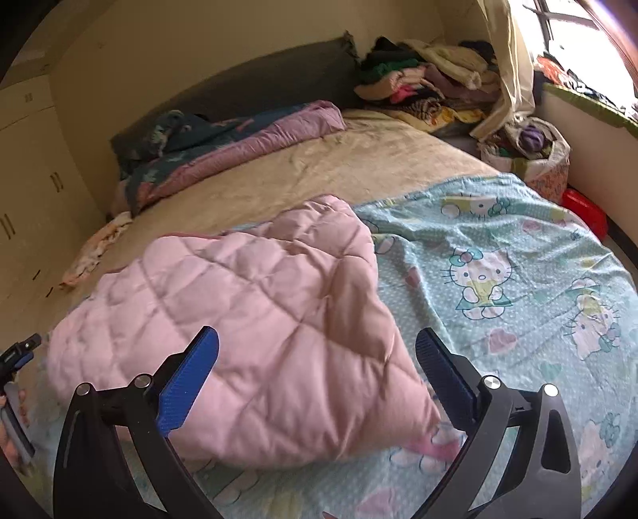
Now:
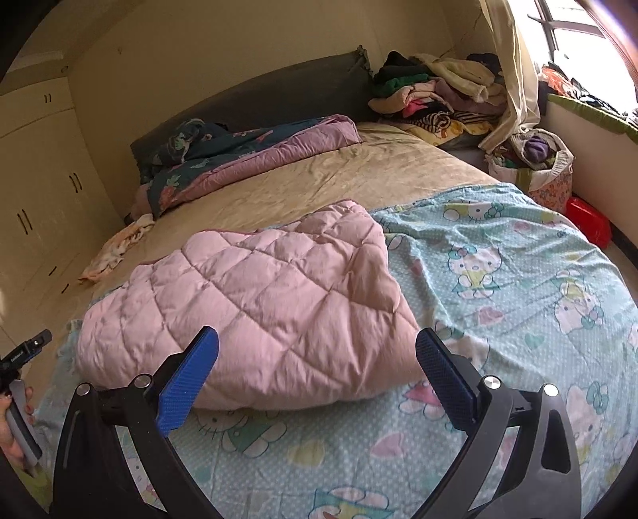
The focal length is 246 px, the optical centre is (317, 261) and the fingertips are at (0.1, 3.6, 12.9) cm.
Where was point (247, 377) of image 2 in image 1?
[199, 436]
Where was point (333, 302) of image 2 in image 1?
[304, 343]
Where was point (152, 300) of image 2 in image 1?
[105, 324]
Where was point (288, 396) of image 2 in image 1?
[249, 464]
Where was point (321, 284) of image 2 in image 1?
[290, 313]
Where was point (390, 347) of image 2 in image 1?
[379, 412]
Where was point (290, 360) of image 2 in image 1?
[250, 419]
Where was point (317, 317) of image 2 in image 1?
[282, 365]
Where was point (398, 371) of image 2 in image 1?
[390, 438]
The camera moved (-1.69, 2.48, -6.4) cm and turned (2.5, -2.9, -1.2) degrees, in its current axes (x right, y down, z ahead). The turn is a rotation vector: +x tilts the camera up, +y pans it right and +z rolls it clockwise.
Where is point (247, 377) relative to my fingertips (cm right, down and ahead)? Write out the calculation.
In image 1: (199, 436)
Lens distortion: too large to triangulate
Depth ≈ 18.2 cm
Right of the camera ≈ -5.8 cm
Down from the camera ≈ 9.6 cm
Offset = (right, down, depth) - fingertips = (-5.8, 9.6, 18.2) - (0.1, 3.6, 12.9) = (-5.9, 6.0, 5.3) cm
Would closing now pinch that exact spot? no
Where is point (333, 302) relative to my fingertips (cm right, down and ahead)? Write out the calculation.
In image 1: (304, 343)
Lens distortion: small
With the camera's turn undone = (304, 343) rotated by (-2.5, 2.9, 1.2) degrees = (315, 355)
Parallax in y = 355 - 302 = 53 px
Pixels from centre = 355 - 261 = 94 px
Depth = (focal length · move down - pixels from centre · move ahead) / parallax = (246 · 2.48 - 94 · (-6.4)) / 53 = (610.08 - (-601.6)) / 53 = 1211.68 / 53 = 22.9 cm
Right of the camera = (x - centre x) · depth / focal length = (333 - 317) · 22.9 / 246 = 1.5 cm
Down from the camera = (y - centre y) · depth / focal length = (302 - 261) · 22.9 / 246 = 3.8 cm
Offset = (right, down, depth) - fingertips = (1.5, 3.8, 22.9) - (0.1, 3.6, 12.9) = (1.4, 0.2, 10.0) cm
Would closing now pinch that exact spot? no
